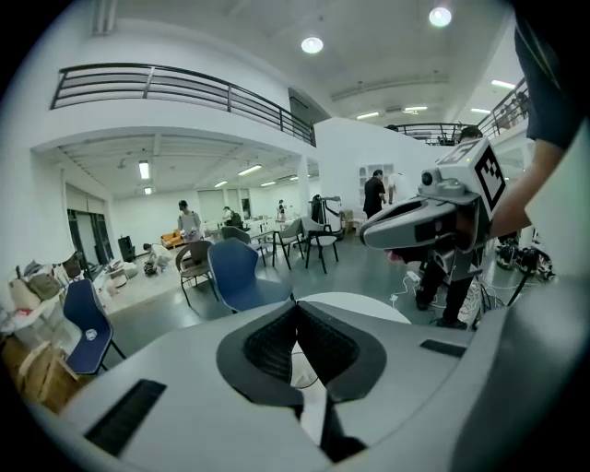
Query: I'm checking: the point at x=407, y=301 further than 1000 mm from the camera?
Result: Yep
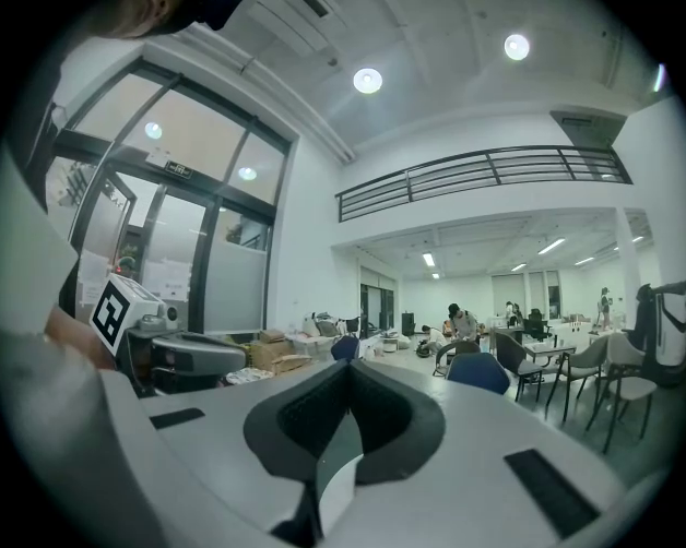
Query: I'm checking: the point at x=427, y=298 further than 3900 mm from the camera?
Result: Yep
